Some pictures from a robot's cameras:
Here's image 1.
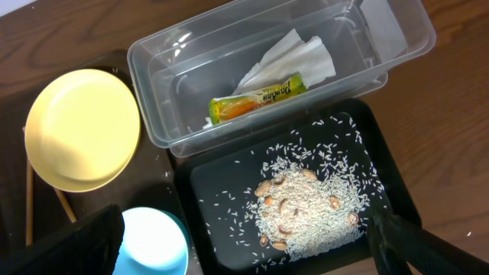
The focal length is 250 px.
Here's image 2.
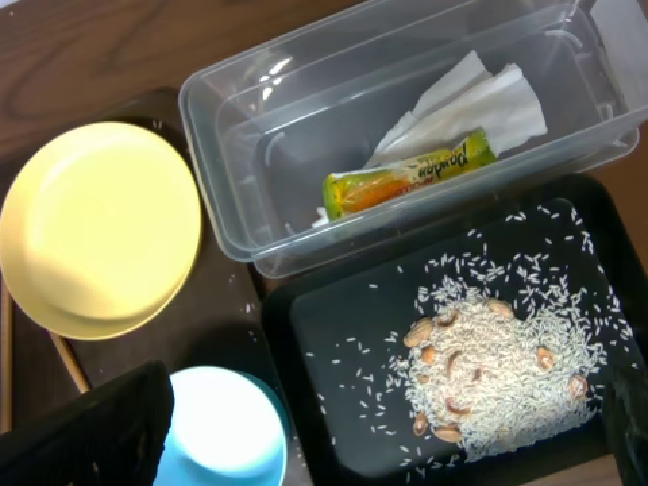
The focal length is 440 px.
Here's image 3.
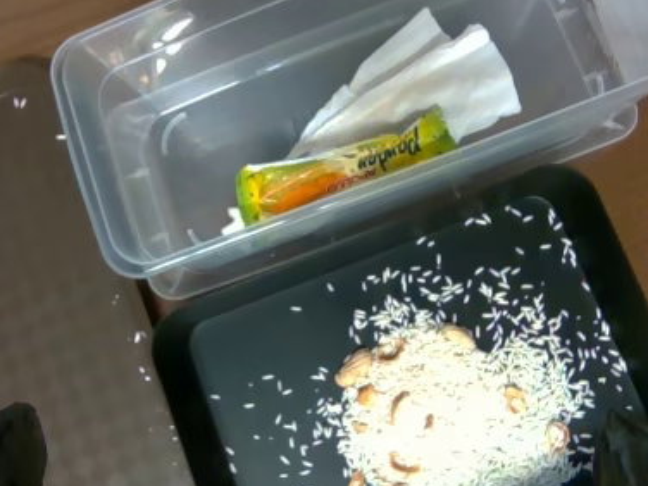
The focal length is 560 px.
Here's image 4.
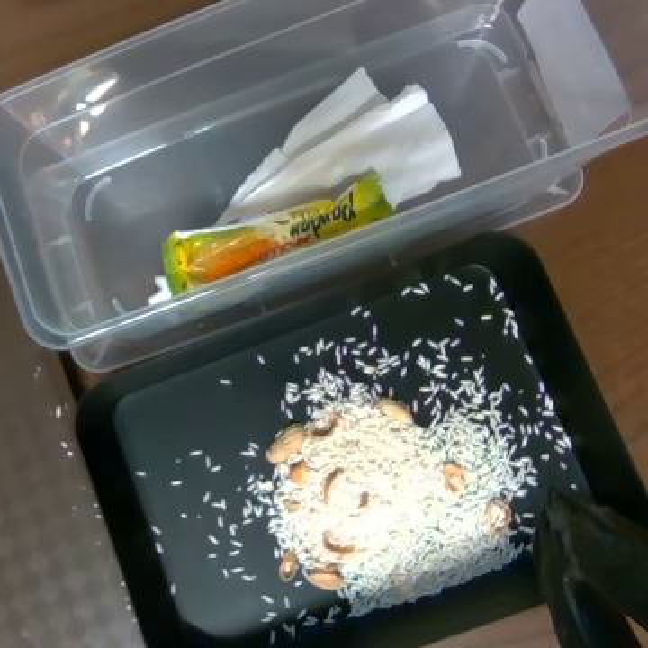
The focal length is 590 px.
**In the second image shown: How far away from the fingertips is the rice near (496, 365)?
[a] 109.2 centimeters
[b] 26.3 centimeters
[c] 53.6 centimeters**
[b]

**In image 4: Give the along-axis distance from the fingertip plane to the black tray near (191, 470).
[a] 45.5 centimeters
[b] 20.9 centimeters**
[b]

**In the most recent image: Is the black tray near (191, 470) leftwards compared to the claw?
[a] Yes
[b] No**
[a]

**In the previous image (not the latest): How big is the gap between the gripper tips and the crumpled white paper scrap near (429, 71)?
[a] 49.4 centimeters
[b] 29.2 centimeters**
[b]

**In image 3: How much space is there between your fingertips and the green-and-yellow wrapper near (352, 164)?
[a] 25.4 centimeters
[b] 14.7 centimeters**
[a]

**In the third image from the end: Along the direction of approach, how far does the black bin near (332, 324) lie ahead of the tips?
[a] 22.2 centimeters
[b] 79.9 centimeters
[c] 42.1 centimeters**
[a]

